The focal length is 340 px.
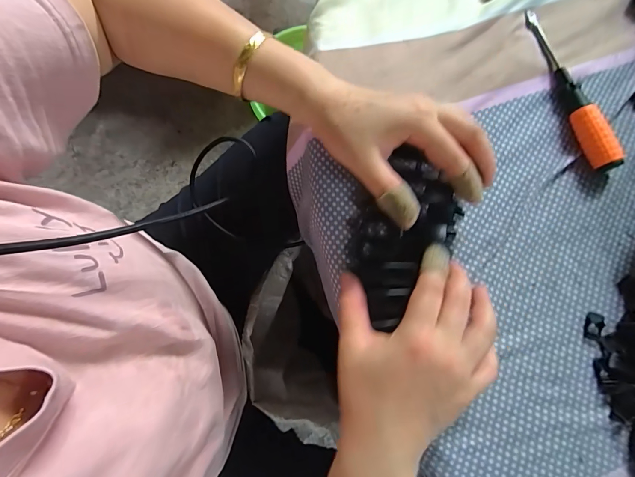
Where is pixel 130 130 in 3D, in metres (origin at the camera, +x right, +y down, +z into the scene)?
(-0.631, -0.364, 1.146)

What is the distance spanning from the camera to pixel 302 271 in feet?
2.07

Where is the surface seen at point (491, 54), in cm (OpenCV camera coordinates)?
(15.7, -16.6, 30.8)

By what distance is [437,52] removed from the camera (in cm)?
30.7

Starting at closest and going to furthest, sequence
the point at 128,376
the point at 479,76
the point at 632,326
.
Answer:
the point at 128,376, the point at 632,326, the point at 479,76

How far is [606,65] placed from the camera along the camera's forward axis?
1.010 ft

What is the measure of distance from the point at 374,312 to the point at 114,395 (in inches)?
7.22

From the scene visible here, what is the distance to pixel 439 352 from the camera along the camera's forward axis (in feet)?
0.70

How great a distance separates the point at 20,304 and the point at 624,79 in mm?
480

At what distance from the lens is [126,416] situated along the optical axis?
0.22m

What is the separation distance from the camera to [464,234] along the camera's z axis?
0.28 metres

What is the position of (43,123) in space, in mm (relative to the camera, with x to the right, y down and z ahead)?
(-186, -78, 229)

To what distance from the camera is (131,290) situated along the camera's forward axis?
0.24 meters

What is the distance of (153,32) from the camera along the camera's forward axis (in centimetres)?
24.9

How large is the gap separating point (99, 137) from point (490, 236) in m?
1.29

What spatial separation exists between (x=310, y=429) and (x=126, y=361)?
0.966 ft

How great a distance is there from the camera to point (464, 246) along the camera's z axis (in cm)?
27.9

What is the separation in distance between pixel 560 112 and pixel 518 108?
3.5 centimetres

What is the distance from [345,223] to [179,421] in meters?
0.19

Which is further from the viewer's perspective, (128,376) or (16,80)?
(128,376)

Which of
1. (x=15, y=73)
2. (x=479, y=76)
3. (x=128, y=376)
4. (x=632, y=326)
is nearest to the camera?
(x=15, y=73)

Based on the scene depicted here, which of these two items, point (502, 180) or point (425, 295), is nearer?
point (425, 295)
